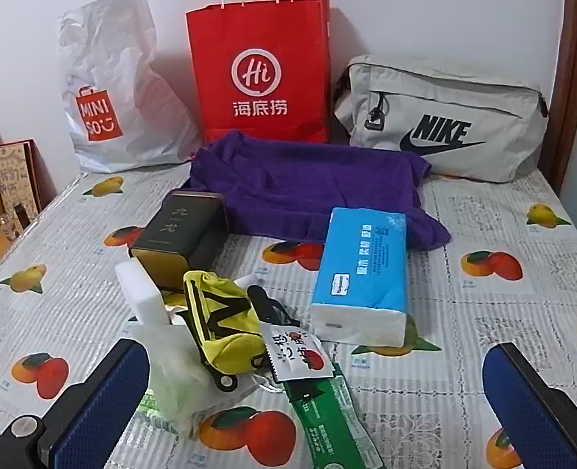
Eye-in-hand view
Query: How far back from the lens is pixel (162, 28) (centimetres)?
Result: 69.4 centimetres.
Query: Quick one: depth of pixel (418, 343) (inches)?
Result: 14.5 inches.
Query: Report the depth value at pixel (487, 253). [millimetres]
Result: 461 millimetres.
